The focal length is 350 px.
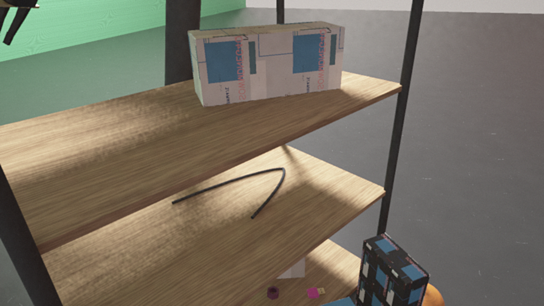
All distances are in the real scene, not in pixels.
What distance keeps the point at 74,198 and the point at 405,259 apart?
1.282ft

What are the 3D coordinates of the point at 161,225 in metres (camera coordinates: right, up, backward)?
(-0.159, -0.104, -0.504)

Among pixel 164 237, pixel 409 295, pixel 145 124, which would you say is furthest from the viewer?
pixel 164 237

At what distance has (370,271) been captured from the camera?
0.491 meters

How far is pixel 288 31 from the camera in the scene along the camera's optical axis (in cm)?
42.2

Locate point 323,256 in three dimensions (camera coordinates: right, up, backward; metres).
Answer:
(0.101, -0.202, -0.683)

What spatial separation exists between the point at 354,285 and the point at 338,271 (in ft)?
0.130

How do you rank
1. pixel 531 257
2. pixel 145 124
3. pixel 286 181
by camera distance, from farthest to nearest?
pixel 531 257 > pixel 286 181 > pixel 145 124

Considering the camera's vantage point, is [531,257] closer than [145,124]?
No

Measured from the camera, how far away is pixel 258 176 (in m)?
0.615

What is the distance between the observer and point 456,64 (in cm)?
198.9

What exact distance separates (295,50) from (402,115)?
0.615 feet

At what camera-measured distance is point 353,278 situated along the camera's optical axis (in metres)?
0.634

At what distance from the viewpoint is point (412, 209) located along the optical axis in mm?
822

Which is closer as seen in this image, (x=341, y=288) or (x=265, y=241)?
(x=265, y=241)

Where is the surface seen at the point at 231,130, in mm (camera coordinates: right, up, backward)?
(-42, 23, -363)

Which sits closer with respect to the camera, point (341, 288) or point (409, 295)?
point (409, 295)

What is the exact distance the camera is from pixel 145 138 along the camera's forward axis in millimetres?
350

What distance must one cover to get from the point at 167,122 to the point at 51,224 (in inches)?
6.94

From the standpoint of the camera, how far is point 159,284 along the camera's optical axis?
0.409 m

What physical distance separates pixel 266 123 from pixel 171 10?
1.539ft

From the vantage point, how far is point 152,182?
0.278 metres

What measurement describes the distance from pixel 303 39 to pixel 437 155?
78.5 cm
